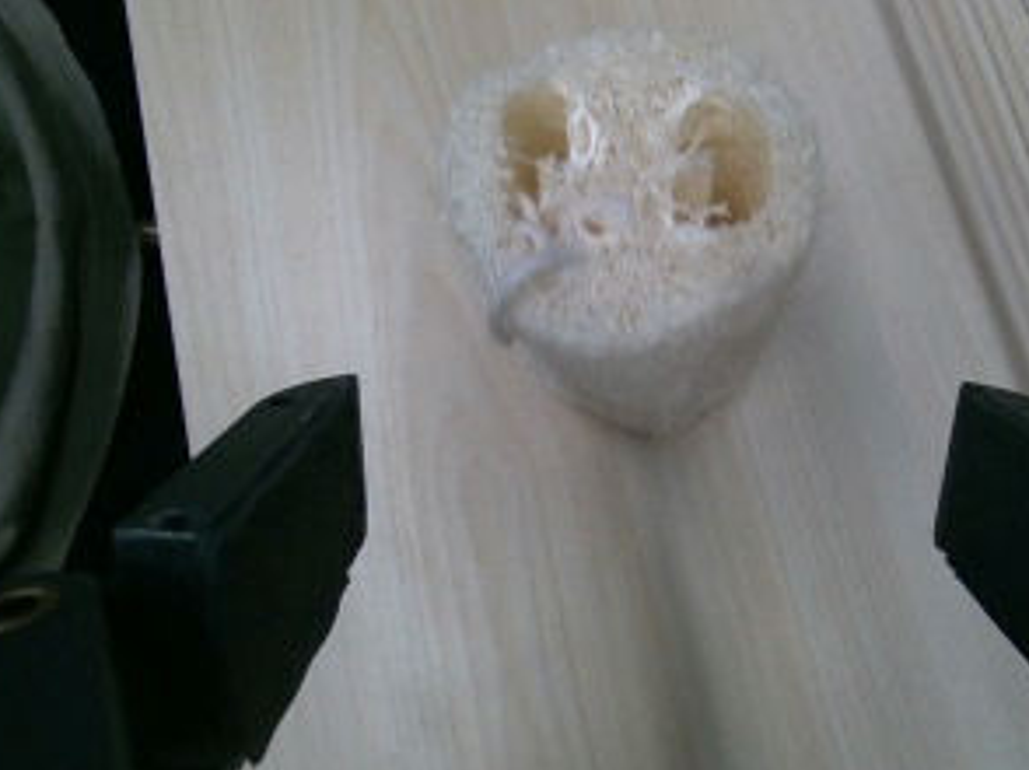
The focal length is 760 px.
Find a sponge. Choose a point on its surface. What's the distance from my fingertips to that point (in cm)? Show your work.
Where the fingertips would meet: pixel (636, 404), depth: about 11.2 cm
Sponge: pixel (631, 225), depth: about 11.4 cm
Forward = object depth - fingertip depth = 11.4 - 11.2 = 0.2 cm
Right of the fingertips: about -0.1 cm
Down from the fingertips: about -2.7 cm
Straight-line distance = sqrt(forward^2 + right^2 + down^2) = sqrt(0.2^2 + (-0.1)^2 + (-2.7)^2) = 2.7 cm
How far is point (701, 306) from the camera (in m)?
0.109
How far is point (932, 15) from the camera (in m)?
0.206
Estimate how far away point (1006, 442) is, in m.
0.086
